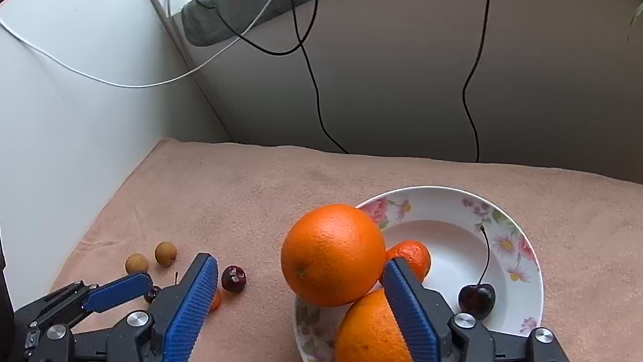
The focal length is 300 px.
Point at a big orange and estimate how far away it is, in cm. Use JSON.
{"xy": [332, 256], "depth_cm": 15.7}
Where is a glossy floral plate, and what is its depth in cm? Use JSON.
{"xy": [445, 219], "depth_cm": 21.7}
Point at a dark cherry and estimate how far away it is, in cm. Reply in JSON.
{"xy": [474, 298], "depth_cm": 16.3}
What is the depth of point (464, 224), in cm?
20.7
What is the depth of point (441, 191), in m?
0.221
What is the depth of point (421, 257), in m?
0.185
